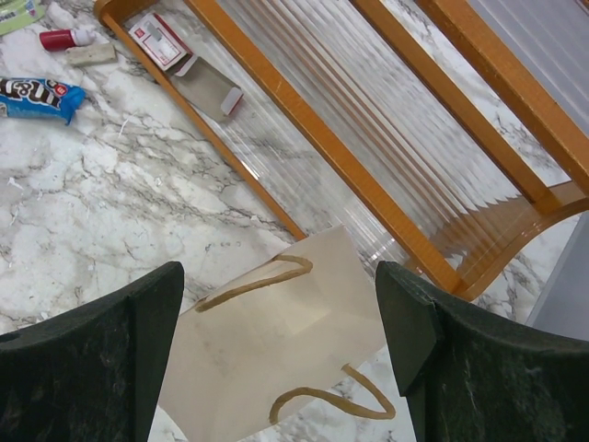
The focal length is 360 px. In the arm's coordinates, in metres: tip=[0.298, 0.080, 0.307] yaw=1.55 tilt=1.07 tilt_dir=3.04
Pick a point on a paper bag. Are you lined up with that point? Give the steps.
Paper bag: pixel (271, 341)
Going straight down, the gripper lands at: (250, 283)
Gap right in the picture ≈ 0.025 m
Gap up in the picture ≈ -0.067 m
Picture right, in the arm's axes = (cos(yaw), sin(yaw)) = (cos(1.55), sin(1.55)) = (0.021, 1.000)
Picture up, in the arm's axes = (-sin(yaw), cos(yaw)) = (-1.000, 0.021)
Move = gap right × picture right + gap up × picture up = 0.025 × (0.021, 1.000) + (-0.067) × (-1.000, 0.021) = (0.068, 0.024) m
New position = tip + move = (0.298, 0.080) + (0.068, 0.024) = (0.366, 0.104) m
Length of the move = √(0.068² + 0.024²) = 0.072 m
Lined up (within 0.02 m)? 0.072 ≥ 0.02, so no
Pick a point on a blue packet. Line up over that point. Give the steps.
Blue packet: pixel (25, 97)
Going straight down, the gripper lands at: (250, 283)
Gap right in the picture ≈ -0.247 m
Gap up in the picture ≈ 0.195 m
Picture right, in the arm's axes = (cos(yaw), sin(yaw)) = (cos(1.55), sin(1.55)) = (0.021, 1.000)
Picture up, in the arm's axes = (-sin(yaw), cos(yaw)) = (-1.000, 0.021)
Move = gap right × picture right + gap up × picture up = -0.247 × (0.021, 1.000) + 0.195 × (-1.000, 0.021) = (-0.200, -0.243) m
New position = tip + move = (0.298, 0.080) + (-0.200, -0.243) = (0.098, -0.163) m
Length of the move = √((-0.200)² + (-0.243)²) = 0.315 m
Lined up before the move (within 0.02 m)? 0.315 ≥ 0.02, so no
